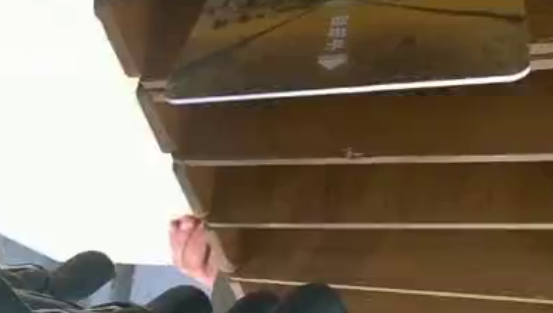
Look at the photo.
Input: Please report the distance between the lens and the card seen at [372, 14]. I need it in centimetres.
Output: Looking through the camera, the card seen at [372, 14] is about 10.3 centimetres away.
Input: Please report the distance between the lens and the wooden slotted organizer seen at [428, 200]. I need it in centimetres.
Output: Looking through the camera, the wooden slotted organizer seen at [428, 200] is about 16.5 centimetres away.
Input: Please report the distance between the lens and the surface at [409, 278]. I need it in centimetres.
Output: Looking through the camera, the surface at [409, 278] is about 18.1 centimetres away.
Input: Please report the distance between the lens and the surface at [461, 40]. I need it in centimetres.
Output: Looking through the camera, the surface at [461, 40] is about 9.3 centimetres away.
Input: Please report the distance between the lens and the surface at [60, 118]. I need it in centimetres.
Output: Looking through the camera, the surface at [60, 118] is about 38.3 centimetres away.
